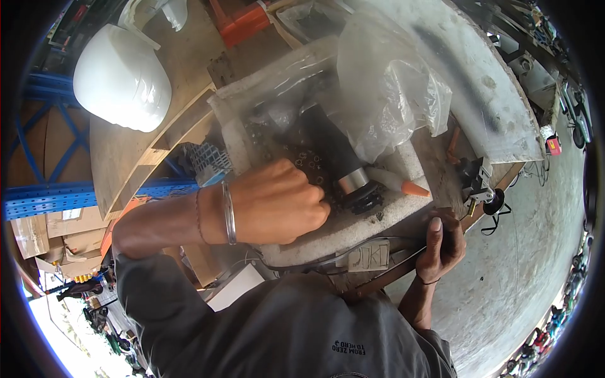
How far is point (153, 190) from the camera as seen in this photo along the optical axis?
0.995m

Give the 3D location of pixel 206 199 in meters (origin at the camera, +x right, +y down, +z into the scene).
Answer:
(-0.083, 0.010, 0.153)

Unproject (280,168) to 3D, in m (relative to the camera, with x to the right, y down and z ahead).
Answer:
(-0.021, -0.018, 0.181)

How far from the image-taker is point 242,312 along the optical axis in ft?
0.770

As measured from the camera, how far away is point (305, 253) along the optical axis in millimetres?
205

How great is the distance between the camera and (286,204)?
0.540 ft

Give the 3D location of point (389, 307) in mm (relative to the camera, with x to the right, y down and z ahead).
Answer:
(161, 226, 289)

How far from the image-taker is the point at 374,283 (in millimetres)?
294

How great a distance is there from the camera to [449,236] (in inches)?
7.63

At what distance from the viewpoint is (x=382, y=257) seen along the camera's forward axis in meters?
0.250

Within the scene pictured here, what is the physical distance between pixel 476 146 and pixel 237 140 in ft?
1.212

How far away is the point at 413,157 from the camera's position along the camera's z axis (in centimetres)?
18.4

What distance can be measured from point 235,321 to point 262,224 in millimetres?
175

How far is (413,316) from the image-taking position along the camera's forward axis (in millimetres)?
299

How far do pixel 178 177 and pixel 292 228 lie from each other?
5.260 feet
